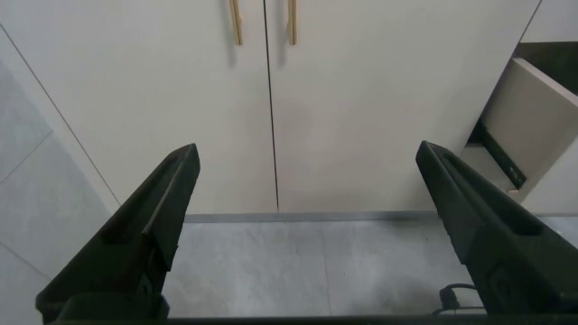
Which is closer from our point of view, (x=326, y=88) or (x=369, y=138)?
(x=326, y=88)

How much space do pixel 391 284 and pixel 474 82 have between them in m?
0.51

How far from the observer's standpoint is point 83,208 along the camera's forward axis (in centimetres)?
67.4

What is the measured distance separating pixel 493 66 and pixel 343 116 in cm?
26.0

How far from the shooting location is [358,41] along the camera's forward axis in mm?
456

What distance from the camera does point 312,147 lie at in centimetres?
60.9

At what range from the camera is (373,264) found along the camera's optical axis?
77.8 cm

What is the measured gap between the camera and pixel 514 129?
48.8 centimetres

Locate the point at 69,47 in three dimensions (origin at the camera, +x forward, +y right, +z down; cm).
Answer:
(46.3, -34.6, -19.2)

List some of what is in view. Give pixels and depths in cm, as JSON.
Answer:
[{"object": "cabinet doors", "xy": [361, 90], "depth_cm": 51.5}]

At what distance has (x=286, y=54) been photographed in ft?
1.54

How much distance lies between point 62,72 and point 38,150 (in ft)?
0.56

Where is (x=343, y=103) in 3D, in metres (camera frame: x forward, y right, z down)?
(0.534, 0.103, -0.116)

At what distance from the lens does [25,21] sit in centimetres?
43.9

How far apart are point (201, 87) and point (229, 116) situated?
74mm

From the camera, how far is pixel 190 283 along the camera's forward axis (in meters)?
0.75

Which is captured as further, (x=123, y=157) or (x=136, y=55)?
(x=123, y=157)

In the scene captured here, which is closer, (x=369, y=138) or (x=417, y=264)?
(x=369, y=138)
